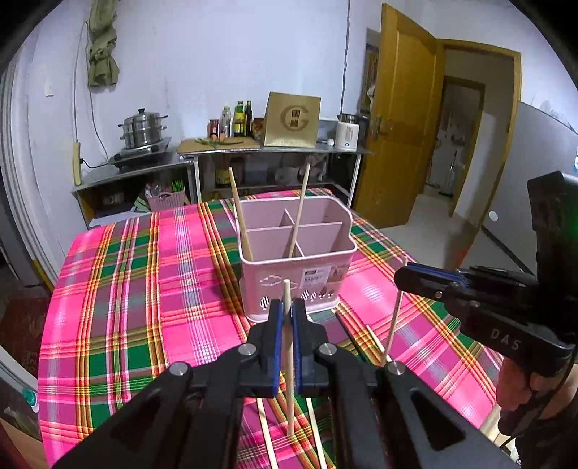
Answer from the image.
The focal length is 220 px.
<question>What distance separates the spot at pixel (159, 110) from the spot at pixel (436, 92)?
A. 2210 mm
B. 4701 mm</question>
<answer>A</answer>
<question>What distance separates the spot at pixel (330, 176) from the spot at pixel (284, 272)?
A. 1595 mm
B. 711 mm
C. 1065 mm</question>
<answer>A</answer>
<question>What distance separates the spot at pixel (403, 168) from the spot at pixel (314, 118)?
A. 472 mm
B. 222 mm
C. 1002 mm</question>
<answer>C</answer>
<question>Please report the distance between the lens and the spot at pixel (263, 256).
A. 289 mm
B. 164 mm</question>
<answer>A</answer>
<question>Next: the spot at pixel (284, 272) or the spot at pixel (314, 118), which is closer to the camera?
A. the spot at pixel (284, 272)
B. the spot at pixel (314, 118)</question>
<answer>A</answer>
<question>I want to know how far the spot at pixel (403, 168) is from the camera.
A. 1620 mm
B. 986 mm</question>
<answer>A</answer>
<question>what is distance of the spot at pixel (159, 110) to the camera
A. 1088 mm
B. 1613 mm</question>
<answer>A</answer>
